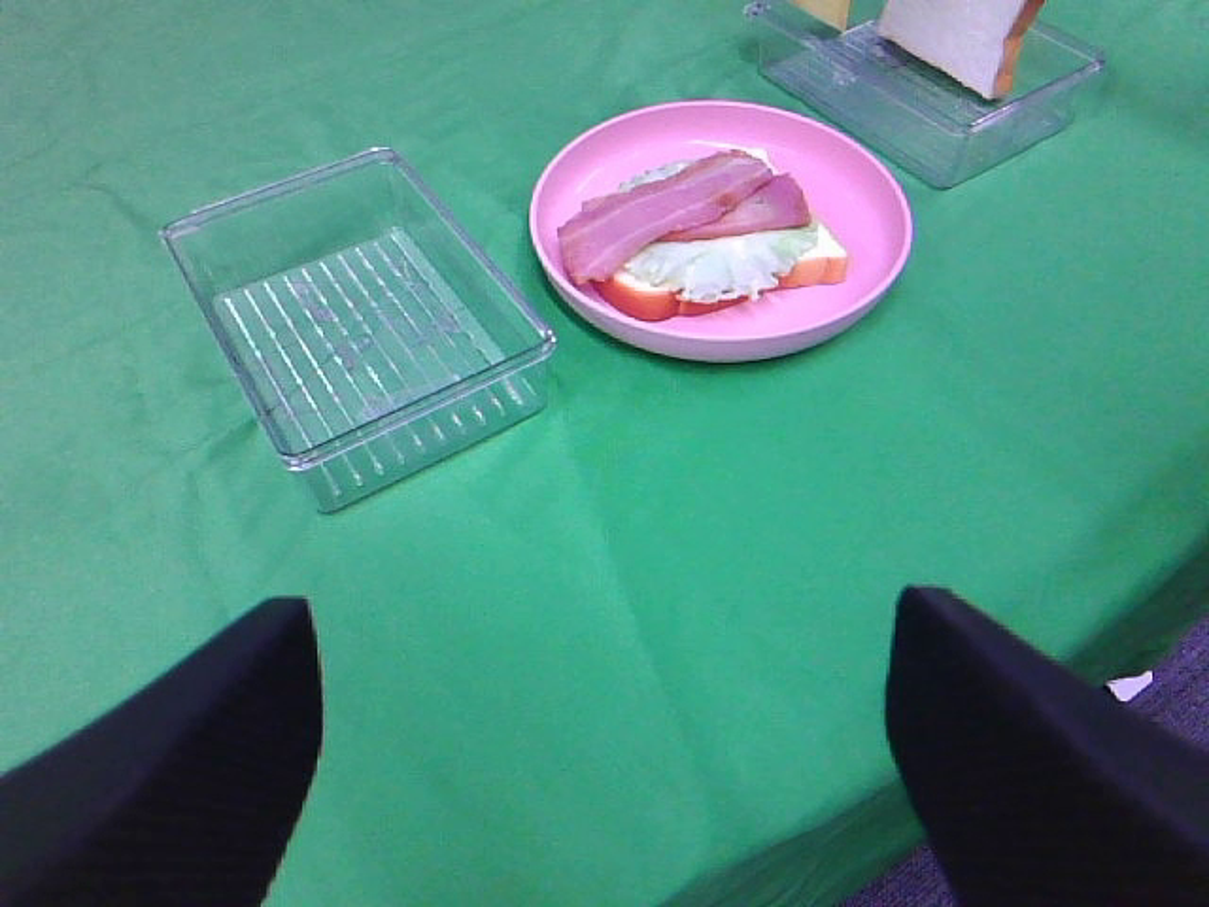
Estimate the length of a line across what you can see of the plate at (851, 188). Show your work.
True span ≈ 20.8 cm
Edges: (531, 230), (911, 230)
Apparent span = 911 - 531 = 380 px
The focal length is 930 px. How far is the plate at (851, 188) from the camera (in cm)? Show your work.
Distance from the camera = focal length × true span / apparent span = 930 × 20.8 / 380 = 50.9 cm
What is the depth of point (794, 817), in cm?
34.2
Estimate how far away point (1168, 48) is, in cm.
68.2
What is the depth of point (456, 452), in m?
0.448
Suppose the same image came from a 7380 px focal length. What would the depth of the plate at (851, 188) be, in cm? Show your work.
Distance from the camera = focal length × true span / apparent span = 7380 × 20.8 / 380 = 404.0 cm
